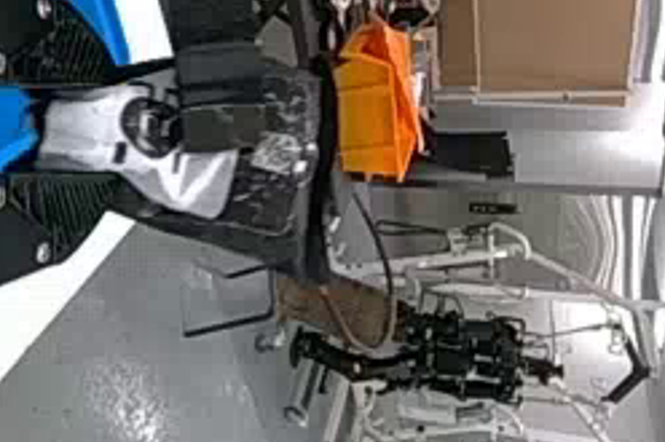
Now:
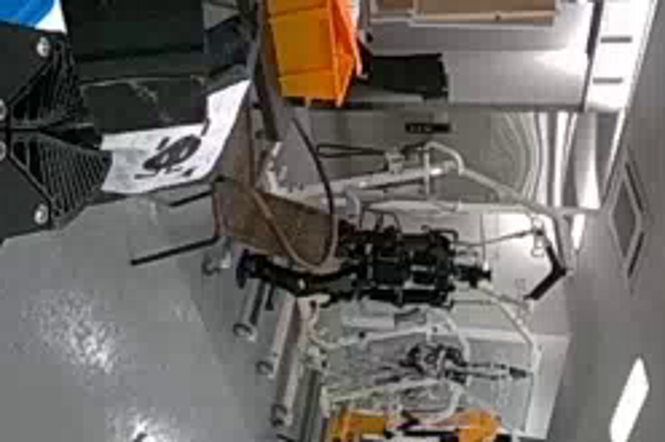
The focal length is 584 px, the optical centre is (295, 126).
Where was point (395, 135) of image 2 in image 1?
[458, 214]
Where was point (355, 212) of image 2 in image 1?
[414, 294]
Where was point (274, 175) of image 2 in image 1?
[332, 250]
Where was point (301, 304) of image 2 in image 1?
[356, 389]
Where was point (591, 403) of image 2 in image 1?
out of view
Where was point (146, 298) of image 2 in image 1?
[197, 372]
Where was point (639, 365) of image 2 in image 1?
out of view
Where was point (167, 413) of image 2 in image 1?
out of view
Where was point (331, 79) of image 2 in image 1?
[392, 154]
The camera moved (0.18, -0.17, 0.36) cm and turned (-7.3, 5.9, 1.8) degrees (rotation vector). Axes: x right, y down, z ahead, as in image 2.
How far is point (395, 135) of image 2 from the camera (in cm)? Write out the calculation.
In image 1: (458, 214)
Lens distortion: small
With the camera's turn undone = (458, 214) rotated by (7.3, -5.9, -1.8) degrees = (395, 134)
Parallax in y = 134 - 135 = -1 px, too small to triangulate
Depth by eye ≈ 519.2 cm
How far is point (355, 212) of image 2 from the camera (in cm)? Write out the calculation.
In image 1: (414, 294)
Lens distortion: small
With the camera's turn undone = (414, 294) rotated by (7.3, -5.9, -1.8) degrees = (354, 211)
Parallax in x = 354 - 355 = -1 px, too small to triangulate
Depth by eye ≈ 387.6 cm
